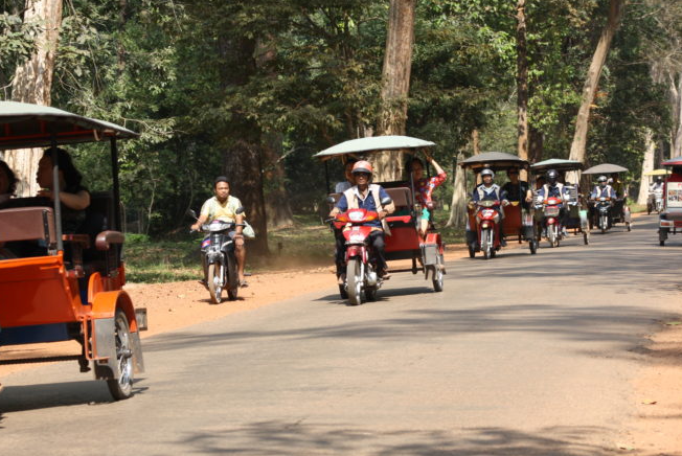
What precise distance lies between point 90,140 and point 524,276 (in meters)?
11.9

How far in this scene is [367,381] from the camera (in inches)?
391

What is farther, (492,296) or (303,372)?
(492,296)

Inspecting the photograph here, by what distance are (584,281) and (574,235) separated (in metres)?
22.8

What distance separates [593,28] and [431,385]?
51.3 m

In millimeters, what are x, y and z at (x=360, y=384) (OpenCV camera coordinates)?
(158, 1280, 9784)

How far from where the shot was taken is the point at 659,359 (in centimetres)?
1107

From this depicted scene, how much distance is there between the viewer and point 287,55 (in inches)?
1178

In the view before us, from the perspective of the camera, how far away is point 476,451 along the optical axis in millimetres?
7075

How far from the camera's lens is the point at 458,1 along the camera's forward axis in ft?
119

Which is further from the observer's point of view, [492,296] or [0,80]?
[0,80]

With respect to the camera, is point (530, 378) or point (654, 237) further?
point (654, 237)

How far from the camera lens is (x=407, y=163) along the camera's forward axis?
2074 cm

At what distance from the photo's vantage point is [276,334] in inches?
562

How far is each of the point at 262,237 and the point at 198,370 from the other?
68.6 ft

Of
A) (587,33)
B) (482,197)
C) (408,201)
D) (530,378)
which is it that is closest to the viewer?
(530,378)

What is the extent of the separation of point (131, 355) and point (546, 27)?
1545 inches

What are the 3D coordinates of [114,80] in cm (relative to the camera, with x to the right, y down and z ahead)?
(-699, -457, 3691)

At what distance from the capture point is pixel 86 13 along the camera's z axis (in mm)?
30193

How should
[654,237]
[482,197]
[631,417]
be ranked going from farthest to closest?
[654,237], [482,197], [631,417]

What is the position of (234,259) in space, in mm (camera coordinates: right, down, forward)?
(-1742, 524, 19615)

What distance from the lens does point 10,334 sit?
30.7 feet

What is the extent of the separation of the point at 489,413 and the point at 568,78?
1789 inches
